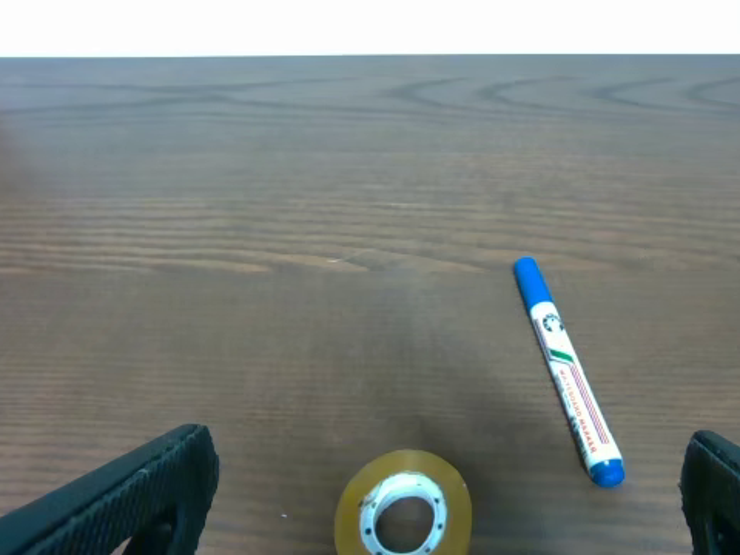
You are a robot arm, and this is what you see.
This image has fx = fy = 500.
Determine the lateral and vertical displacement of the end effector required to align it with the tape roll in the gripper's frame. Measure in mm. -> Shift 15 mm left and 98 mm down.
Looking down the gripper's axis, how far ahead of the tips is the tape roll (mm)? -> Looks like 86 mm.
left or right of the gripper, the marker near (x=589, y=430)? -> From what I can see, right.
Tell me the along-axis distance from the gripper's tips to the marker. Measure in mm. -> Roughly 107 mm.
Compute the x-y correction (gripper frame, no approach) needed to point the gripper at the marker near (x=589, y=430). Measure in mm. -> Go 68 mm right and 93 mm down.
